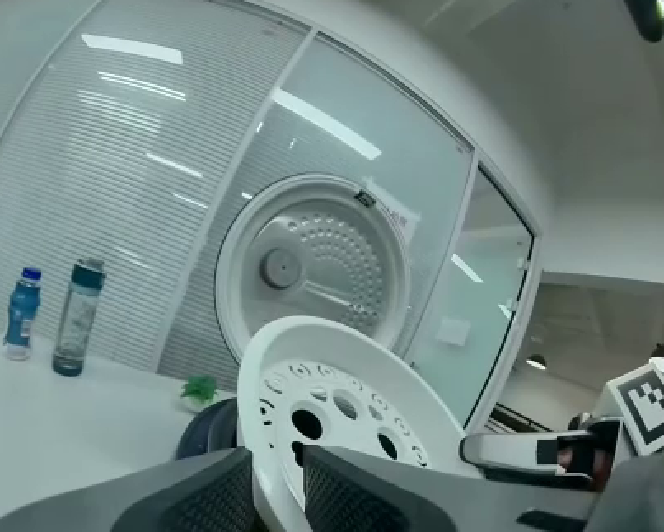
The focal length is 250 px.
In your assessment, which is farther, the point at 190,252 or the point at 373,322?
the point at 190,252

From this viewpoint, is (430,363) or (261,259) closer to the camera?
(261,259)

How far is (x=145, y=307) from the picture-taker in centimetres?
74.3

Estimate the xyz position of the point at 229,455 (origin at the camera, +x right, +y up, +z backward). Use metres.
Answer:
(-0.039, -0.075, -0.075)

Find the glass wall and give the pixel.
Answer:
[81,180]

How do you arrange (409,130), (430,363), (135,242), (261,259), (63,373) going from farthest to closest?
1. (430,363)
2. (409,130)
3. (135,242)
4. (63,373)
5. (261,259)

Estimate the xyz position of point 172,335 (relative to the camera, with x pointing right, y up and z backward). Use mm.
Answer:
(-598, -243, -785)

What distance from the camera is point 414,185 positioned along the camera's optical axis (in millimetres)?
1279

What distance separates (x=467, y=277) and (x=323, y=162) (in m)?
1.120

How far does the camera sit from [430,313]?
1.292 meters

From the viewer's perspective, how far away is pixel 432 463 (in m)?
0.177

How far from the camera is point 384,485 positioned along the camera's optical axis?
0.203 ft

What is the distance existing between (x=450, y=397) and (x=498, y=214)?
1376mm

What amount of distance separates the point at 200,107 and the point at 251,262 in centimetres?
98.9

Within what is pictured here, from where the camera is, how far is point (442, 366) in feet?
6.098

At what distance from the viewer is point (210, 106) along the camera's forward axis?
885 millimetres

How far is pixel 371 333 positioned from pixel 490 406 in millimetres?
1874

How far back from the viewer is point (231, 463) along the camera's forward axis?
6.9 cm
